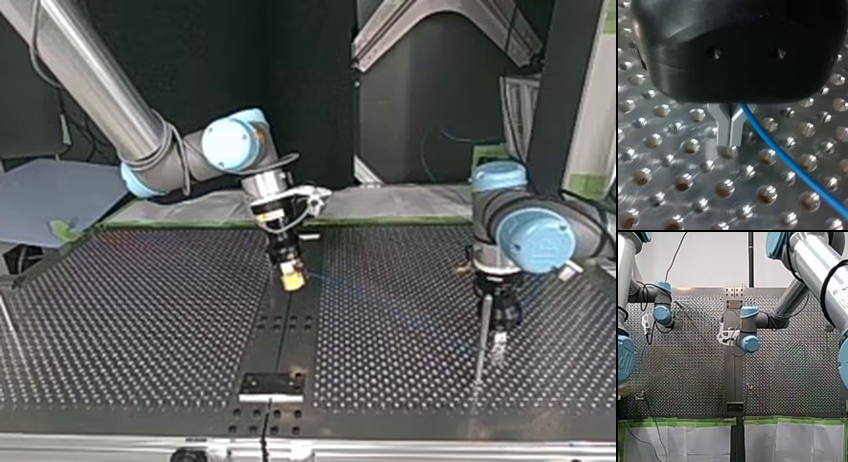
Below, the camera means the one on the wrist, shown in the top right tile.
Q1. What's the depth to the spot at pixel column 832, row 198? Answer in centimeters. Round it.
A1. ~14 centimeters.

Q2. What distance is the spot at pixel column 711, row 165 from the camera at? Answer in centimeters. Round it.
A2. ~14 centimeters.

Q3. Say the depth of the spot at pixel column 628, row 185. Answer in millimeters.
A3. ~133 millimeters.

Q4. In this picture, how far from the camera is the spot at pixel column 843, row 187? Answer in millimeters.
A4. ~144 millimeters.

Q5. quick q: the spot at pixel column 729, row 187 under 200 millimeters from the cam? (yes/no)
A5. Yes.

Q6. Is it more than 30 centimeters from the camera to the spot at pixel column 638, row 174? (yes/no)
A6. No.

